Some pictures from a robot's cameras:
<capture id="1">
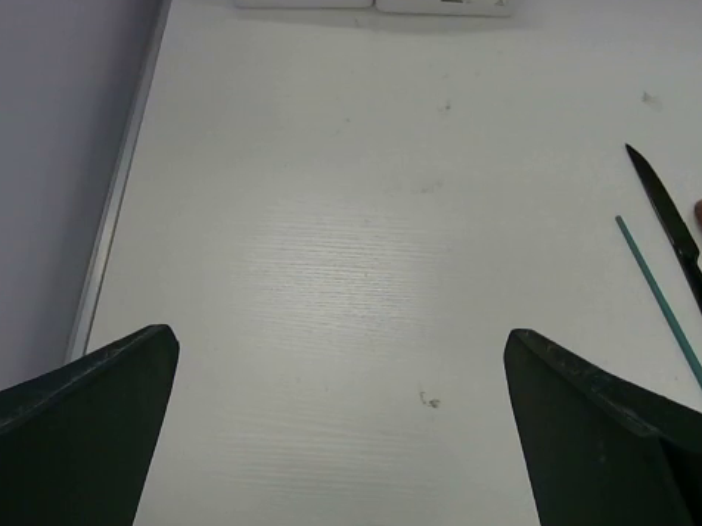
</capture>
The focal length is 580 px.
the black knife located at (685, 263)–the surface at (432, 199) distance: 22.0 cm
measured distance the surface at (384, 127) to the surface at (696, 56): 31.6 cm
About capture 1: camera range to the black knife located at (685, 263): 47.9 cm
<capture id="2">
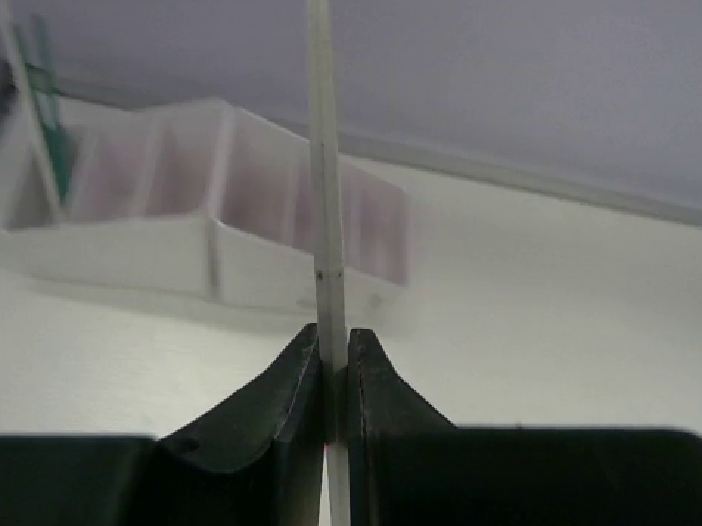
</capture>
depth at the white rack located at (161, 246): 39.5 cm
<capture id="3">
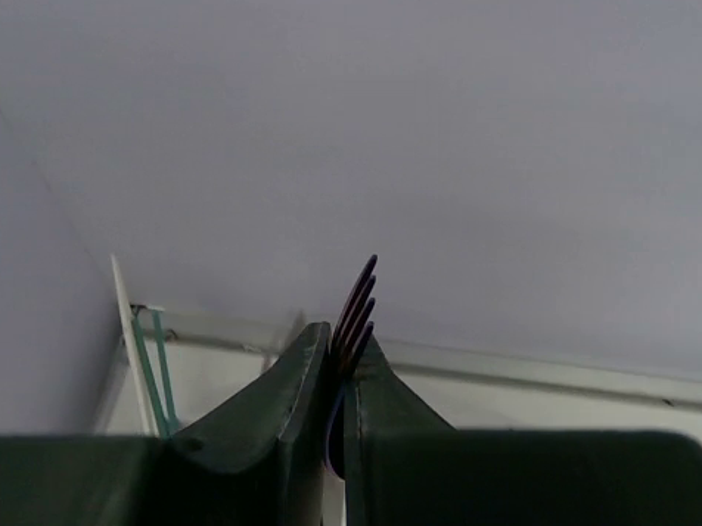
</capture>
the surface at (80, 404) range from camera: 49.4 cm
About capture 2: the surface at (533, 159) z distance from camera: 60.2 cm
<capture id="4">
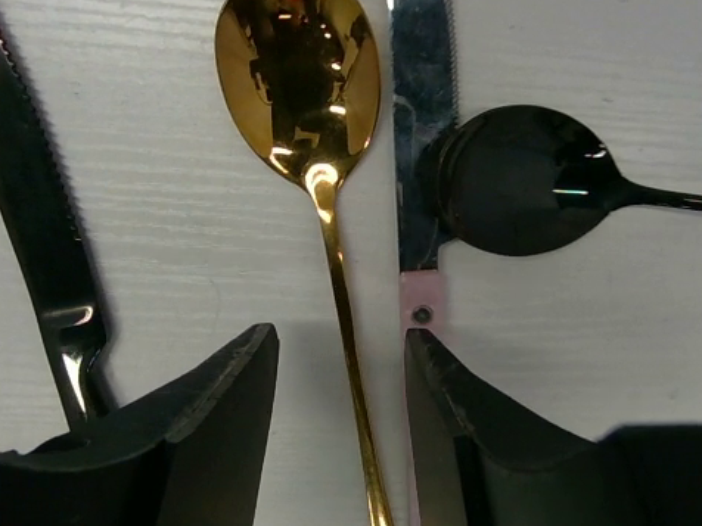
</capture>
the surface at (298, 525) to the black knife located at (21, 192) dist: 12.8 cm
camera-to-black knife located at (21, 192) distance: 15.7 cm
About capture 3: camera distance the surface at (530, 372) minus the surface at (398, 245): 10.6 cm
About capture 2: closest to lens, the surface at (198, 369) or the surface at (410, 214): the surface at (198, 369)
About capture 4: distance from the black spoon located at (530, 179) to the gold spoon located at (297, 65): 6.2 cm
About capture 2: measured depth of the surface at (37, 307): 45.1 cm
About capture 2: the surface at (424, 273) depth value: 53.1 cm
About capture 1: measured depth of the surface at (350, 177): 52.1 cm
